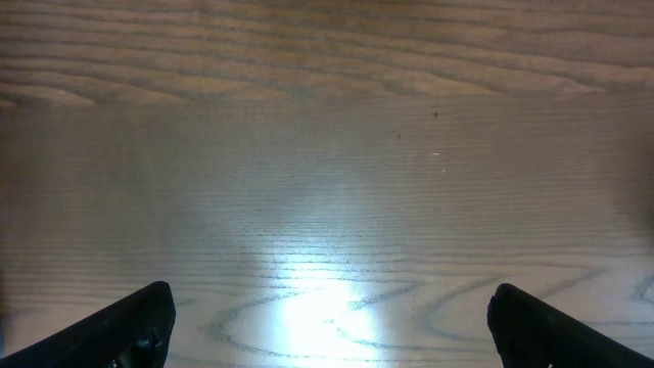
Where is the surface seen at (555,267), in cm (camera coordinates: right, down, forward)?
(23.3, 8.5, 33.9)

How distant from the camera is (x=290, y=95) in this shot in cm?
28.3

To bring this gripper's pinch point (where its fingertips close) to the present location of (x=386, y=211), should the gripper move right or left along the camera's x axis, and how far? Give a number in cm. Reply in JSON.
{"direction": "right", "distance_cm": 5.4}

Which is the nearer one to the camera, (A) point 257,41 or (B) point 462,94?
(A) point 257,41

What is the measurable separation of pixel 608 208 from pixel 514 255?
0.106 meters

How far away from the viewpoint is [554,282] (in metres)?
0.343

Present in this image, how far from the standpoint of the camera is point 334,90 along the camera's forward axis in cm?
28.5

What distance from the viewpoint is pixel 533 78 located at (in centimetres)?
29.7

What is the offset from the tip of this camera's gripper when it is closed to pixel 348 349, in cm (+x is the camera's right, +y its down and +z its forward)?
(2.1, 13.5, 24.4)

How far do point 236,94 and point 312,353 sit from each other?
0.855ft

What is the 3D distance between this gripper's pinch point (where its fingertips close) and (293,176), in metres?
0.209

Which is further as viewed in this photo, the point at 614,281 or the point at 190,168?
the point at 614,281

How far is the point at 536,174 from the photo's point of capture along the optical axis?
317mm

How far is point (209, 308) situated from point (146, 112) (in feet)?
0.613

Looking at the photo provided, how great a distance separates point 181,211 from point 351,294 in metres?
0.178

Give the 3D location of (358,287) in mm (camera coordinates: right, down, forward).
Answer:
(28, 101, 325)

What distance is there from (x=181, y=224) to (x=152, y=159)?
0.201 feet

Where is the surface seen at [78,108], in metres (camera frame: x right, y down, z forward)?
(-0.207, -0.062, 0.270)

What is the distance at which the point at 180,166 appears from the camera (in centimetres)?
28.7

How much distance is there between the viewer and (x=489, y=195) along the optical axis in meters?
0.317

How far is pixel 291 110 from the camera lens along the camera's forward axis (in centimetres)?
28.5

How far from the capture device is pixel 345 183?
0.993 ft

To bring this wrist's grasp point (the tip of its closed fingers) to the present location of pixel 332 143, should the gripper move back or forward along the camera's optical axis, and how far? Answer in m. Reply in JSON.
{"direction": "forward", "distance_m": 0.199}

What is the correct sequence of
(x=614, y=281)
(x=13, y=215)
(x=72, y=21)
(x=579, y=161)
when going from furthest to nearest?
(x=614, y=281), (x=579, y=161), (x=13, y=215), (x=72, y=21)

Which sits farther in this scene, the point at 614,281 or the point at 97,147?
the point at 614,281

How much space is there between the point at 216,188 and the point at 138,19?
0.147 metres

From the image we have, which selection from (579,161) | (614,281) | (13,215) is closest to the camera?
(13,215)
